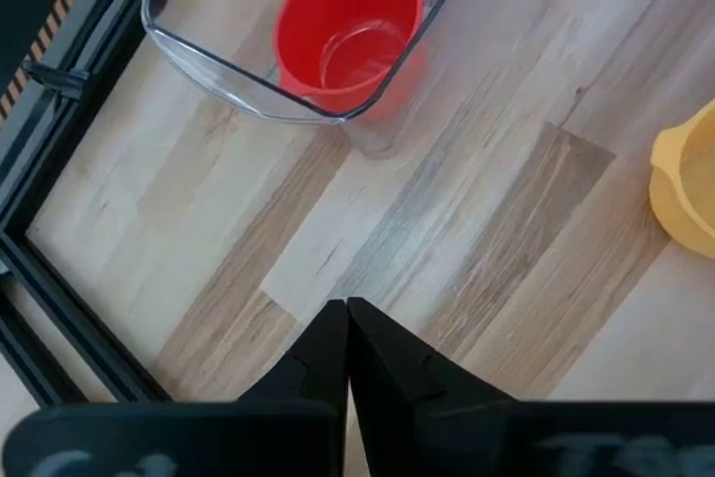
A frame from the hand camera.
**Which vertical way does the arm shift, in its camera's picture, to aim straight at the red cup located at 343,39?**
up

**Which vertical way does the arm shift, in its camera's picture, to aim straight at the yellow cup located at 678,151?**
up

**Sideways distance, fingertips to the yellow cup located at 678,151?**
15.0 cm to the right

**How far does the arm still need to advance before the fingertips are even with the red cup located at 343,39?**
roughly 22.9 cm

**Tell me whether the jaws would still fall short of the yellow cup located at 678,151 once pushed 22 cm along their axis.**
no

